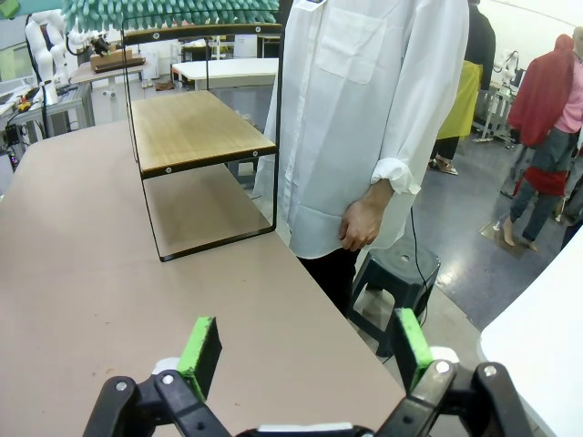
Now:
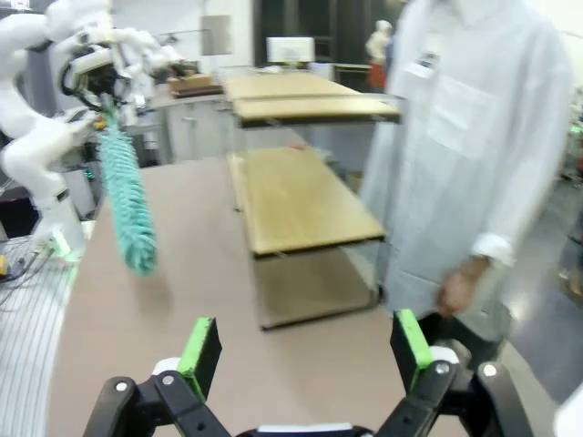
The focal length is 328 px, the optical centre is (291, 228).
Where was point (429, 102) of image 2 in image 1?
[318, 33]
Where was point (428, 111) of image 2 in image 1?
[317, 42]
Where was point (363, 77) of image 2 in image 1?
hidden
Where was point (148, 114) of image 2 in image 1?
[70, 92]
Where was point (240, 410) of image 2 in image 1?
[130, 335]
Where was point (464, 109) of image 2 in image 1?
[351, 35]
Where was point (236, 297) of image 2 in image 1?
[133, 233]
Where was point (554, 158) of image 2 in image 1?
[448, 75]
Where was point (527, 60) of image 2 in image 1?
out of view
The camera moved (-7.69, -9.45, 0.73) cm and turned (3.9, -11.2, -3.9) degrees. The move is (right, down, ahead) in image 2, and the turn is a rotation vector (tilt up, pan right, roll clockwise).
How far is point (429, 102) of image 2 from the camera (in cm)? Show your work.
Match in image 1: (318, 33)
Lens distortion: too large to triangulate
Depth by eye: about 56.3 cm
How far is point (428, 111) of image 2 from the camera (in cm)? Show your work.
Match in image 1: (317, 42)
Lens distortion: too large to triangulate
Depth by eye: about 56.7 cm
